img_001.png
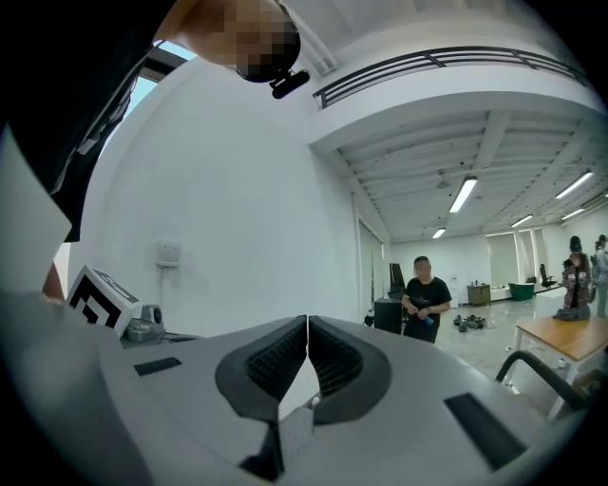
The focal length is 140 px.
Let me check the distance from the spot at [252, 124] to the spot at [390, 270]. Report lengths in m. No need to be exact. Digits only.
5.6
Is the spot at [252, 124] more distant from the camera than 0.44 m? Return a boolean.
True
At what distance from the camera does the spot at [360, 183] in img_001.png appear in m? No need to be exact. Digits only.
2.2
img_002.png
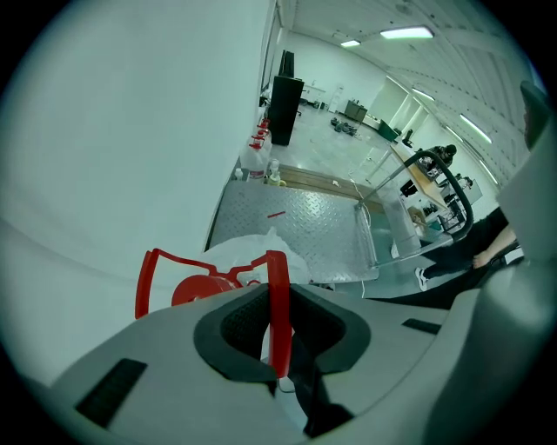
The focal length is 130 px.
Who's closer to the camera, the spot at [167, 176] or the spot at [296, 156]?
spot at [167, 176]
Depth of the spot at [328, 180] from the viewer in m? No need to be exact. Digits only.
1.7
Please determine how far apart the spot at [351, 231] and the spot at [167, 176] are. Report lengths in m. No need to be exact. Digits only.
1.1
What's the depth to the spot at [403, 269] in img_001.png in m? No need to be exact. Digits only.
4.8
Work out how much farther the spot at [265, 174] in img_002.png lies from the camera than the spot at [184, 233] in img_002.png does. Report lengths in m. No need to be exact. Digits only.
1.0
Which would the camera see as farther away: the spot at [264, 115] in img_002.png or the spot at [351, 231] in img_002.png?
spot at [264, 115] in img_002.png
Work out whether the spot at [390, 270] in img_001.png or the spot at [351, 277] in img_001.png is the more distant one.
spot at [390, 270] in img_001.png
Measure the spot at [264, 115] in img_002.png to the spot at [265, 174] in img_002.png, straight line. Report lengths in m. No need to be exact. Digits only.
1.7
